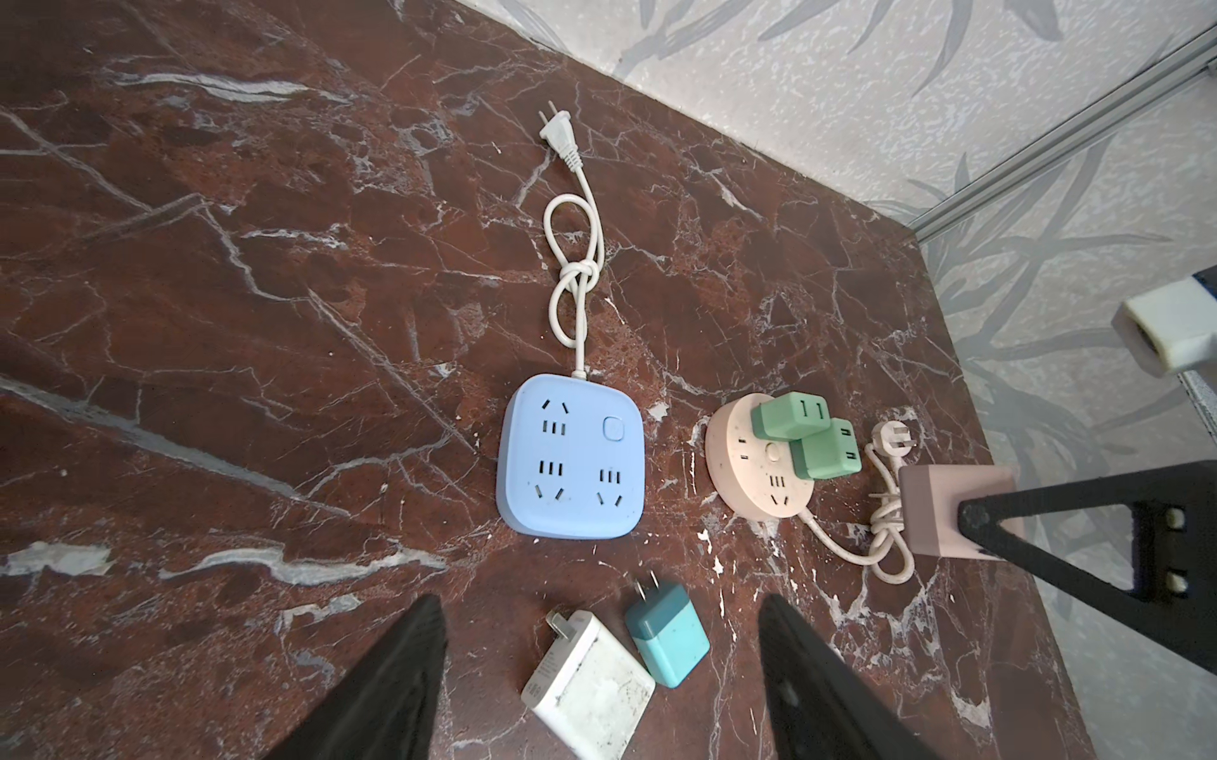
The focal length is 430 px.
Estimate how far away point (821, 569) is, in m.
0.388
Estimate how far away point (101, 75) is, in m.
0.258
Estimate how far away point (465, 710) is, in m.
0.236
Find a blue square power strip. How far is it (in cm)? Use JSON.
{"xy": [572, 463], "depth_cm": 27.9}
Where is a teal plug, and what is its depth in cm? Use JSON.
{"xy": [661, 621], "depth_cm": 27.4}
